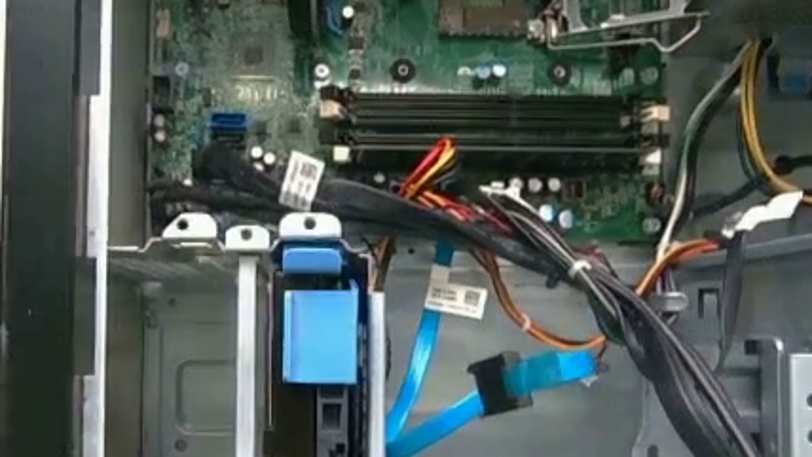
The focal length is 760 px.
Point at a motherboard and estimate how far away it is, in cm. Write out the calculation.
Location: (365, 0)
Opposite edges: (155, 24), (656, 36)
Size in pixels = sqrt((656 - 155)^2 + (36 - 24)^2) = 501 px
Actual size: about 23.5 cm
Depth = focal length * actual size / size in pixels = 760 * 23.5 / 501 = 35.6 cm
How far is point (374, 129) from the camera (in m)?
0.352
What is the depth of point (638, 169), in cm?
35.6
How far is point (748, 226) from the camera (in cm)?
28.3
